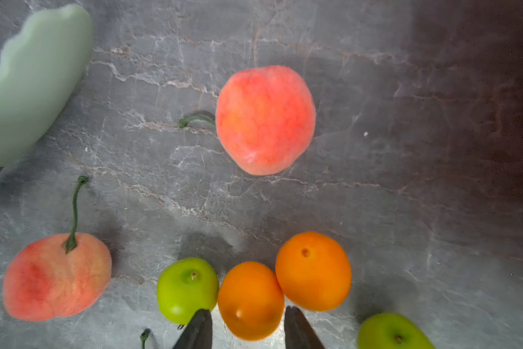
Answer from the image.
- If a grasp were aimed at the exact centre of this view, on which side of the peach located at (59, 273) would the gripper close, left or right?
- right
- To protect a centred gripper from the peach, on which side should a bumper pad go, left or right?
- left
